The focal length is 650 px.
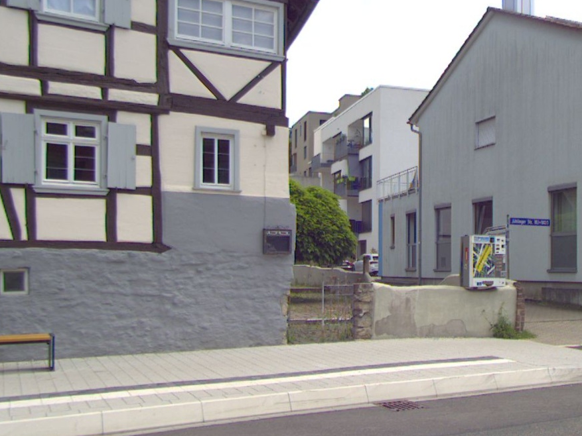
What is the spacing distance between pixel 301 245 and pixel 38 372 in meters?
12.9

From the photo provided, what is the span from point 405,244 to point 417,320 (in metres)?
19.2

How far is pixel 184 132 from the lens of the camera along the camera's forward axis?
11.1 metres

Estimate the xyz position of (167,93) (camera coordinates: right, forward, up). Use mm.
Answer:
(-1986, 11090, 1942)

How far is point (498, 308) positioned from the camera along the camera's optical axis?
1341 centimetres

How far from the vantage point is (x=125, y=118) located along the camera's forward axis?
35.4 feet

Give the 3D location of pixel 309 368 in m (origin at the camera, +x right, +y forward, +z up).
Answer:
(0.27, 8.81, -1.96)

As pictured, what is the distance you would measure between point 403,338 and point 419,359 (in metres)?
2.47

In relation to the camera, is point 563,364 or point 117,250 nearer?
point 563,364

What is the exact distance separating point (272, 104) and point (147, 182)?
2544mm

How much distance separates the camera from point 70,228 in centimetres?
1029

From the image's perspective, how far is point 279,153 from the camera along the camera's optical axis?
38.4 feet

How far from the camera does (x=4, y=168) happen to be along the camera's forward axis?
9966 millimetres

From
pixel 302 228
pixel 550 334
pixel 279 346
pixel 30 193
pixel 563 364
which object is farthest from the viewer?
pixel 302 228

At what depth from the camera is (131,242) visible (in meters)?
10.6

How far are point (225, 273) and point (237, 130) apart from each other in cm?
237

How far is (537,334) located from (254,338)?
237 inches

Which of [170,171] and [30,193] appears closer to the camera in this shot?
[30,193]

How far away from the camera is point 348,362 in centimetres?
907

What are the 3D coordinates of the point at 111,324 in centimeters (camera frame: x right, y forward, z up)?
(-279, 1050, -162)

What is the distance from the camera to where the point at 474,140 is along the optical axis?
2580cm

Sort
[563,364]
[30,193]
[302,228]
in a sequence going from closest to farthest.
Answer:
[563,364]
[30,193]
[302,228]

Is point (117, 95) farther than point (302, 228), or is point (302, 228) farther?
point (302, 228)
